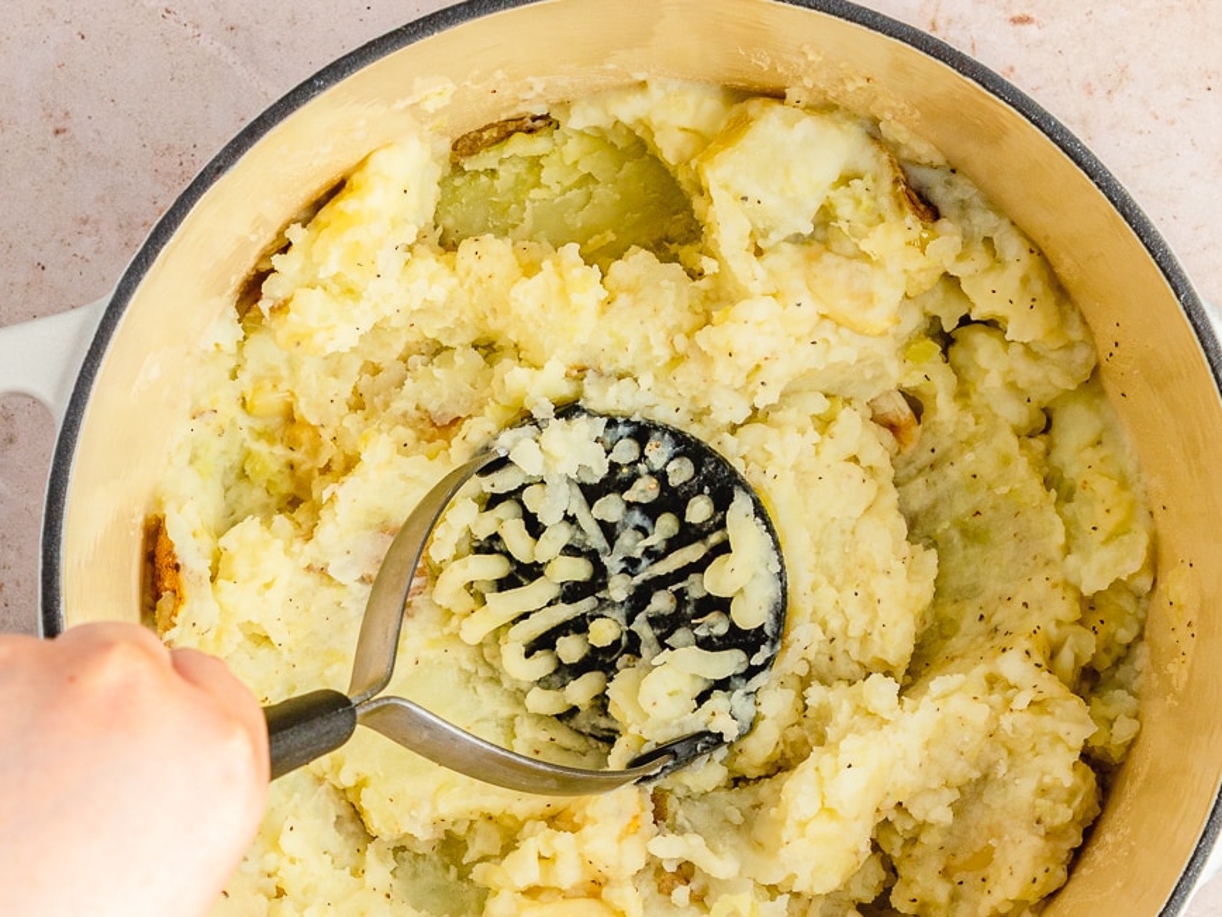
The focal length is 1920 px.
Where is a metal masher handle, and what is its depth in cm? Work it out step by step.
Position in the image: (413, 720)
Endpoints: (359, 652), (613, 788)
Apparent size = √((613 - 359)² + (788 - 652)²) = 288 px
Actual size ≈ 5.7 cm
Distance from the camera = focal length · actual size / apparent size = 1920 · 5.7 / 288 = 38.0 cm
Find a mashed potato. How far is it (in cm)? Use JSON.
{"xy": [856, 490], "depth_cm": 41.3}
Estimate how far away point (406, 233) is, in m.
0.408
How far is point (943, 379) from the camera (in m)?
0.416
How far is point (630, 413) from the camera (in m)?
0.418
